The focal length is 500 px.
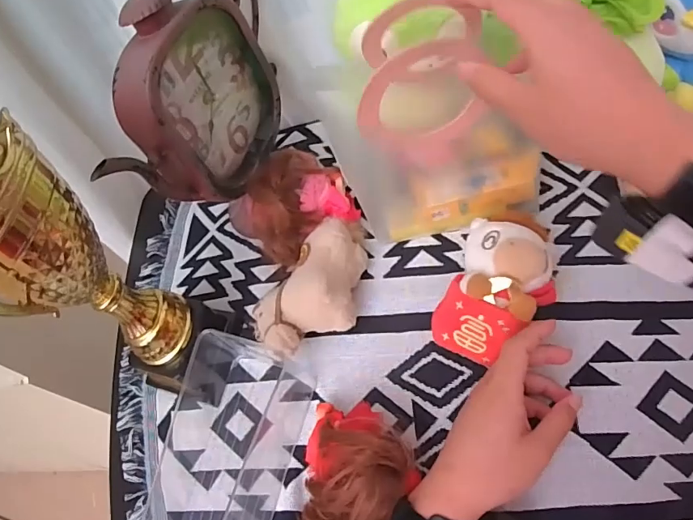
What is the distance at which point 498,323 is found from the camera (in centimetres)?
38.1

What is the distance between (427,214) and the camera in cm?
46.9

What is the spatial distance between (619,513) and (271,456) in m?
0.31

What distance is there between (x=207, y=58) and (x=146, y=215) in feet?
0.94

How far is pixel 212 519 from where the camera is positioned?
1.387 ft

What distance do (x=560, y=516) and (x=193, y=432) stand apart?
356 millimetres

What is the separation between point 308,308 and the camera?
0.44 m

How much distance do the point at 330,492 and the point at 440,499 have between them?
86 millimetres

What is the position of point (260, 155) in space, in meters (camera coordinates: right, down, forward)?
(-0.094, -0.111, 0.518)

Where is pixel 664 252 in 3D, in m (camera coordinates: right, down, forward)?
(0.166, -0.008, 0.225)

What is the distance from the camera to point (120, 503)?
465 mm

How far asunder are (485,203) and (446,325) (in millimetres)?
125

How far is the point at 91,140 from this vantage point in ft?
1.84

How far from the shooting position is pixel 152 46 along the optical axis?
35.0 cm

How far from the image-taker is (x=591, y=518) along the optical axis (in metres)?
0.32

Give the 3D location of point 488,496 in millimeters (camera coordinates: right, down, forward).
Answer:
(92, 161, 302)

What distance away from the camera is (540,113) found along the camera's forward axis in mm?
232

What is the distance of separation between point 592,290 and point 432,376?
16.5 centimetres
